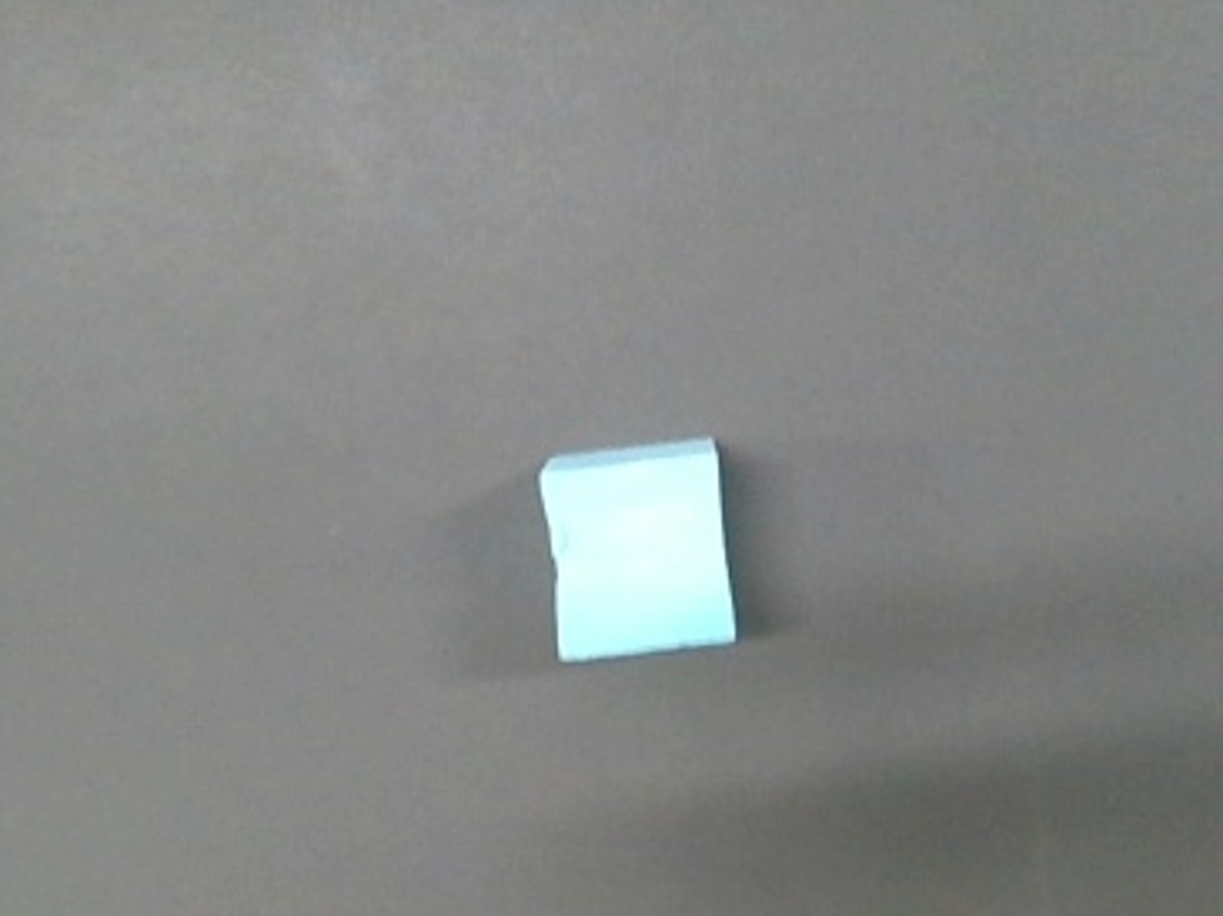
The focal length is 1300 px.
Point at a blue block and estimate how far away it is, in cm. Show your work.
Location: (633, 513)
Opposite edges: (556, 559), (722, 541)
Size in the image = sqrt((722 - 556)^2 + (559 - 541)^2) = 167 px
Actual size: about 5.3 cm
Distance = focal length * actual size / size in the image = 1300 * 5.3 / 167 = 41.3 cm
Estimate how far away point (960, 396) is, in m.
0.463
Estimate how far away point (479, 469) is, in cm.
47.0
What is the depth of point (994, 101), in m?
0.440
